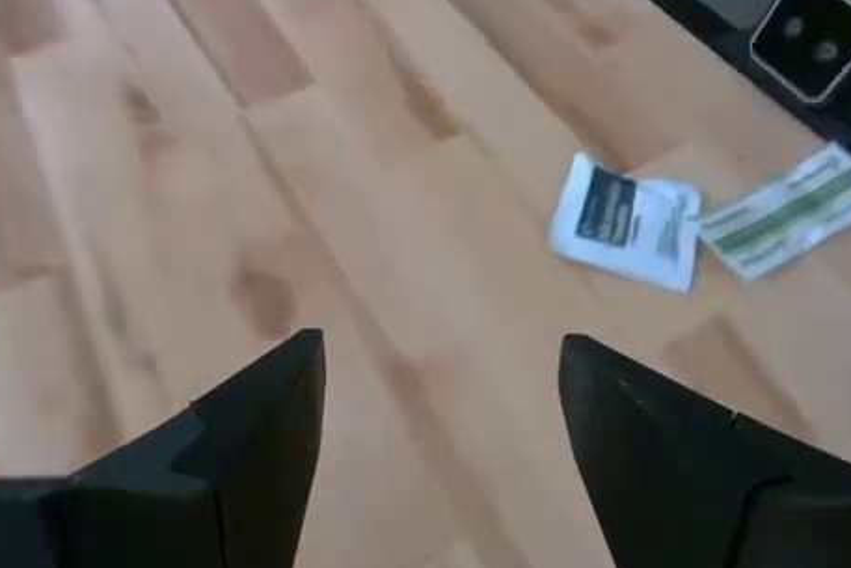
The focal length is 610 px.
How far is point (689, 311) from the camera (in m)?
0.23
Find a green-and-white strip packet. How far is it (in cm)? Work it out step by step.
Position in the image: (831, 194)
Opposite edges: (778, 179), (814, 244)
Span in the image = √((814 − 778)² + (244 − 179)²) = 74 px
Actual span ≈ 3.2 cm
Distance = focal length × actual span / span in the image = 610 × 3.2 / 74 = 26.4 cm
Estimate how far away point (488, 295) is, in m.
0.23
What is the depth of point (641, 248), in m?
0.24
